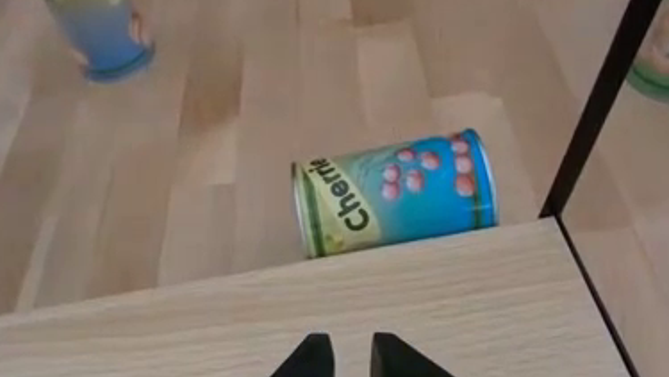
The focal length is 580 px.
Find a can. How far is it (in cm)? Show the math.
Pixel: (409, 192)
Opposite edges: (298, 213), (491, 175)
Span in pixels = √((491 − 298)² + (213 − 175)²) = 197 px
True span ≈ 9.7 cm
Distance from the camera = focal length × true span / span in pixels = 580 × 9.7 / 197 = 28.6 cm
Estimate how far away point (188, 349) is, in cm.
27.6
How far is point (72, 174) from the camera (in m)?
0.430
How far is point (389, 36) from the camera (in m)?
0.464
